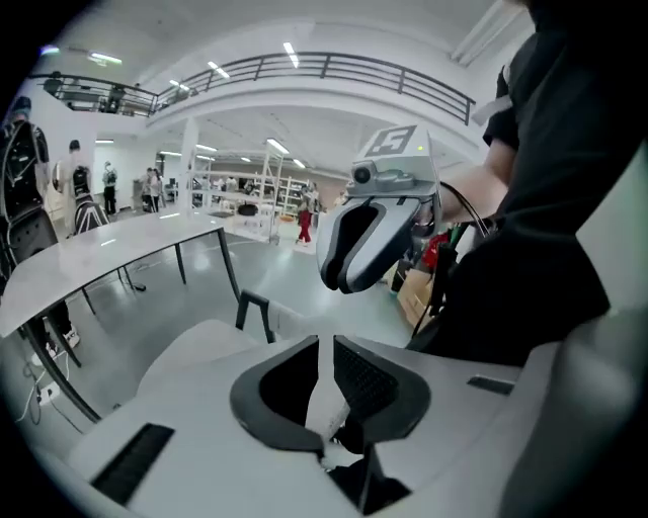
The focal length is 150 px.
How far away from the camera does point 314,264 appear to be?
96.44 inches

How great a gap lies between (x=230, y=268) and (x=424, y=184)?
1191 millimetres

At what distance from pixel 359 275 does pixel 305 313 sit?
1479 mm

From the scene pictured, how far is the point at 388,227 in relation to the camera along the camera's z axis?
121 mm

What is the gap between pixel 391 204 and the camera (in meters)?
0.141

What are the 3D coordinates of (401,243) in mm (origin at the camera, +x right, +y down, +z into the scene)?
(64, -14, 119)

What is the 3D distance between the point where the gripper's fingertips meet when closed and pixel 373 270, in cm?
5.3

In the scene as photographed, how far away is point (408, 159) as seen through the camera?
0.412 feet

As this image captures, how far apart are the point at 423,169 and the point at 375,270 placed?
4.65 inches

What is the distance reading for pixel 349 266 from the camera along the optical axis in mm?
109

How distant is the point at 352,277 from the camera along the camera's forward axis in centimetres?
10.4

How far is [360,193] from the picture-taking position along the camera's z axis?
172mm

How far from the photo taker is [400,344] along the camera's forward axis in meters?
1.240

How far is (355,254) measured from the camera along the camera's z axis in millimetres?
114

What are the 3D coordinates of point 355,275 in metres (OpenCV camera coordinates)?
(0.022, 0.011, 0.104)

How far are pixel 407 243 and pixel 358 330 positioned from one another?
144.0cm

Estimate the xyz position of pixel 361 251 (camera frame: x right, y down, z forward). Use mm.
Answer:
(29, -7, 114)

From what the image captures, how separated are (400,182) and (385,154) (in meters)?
0.039
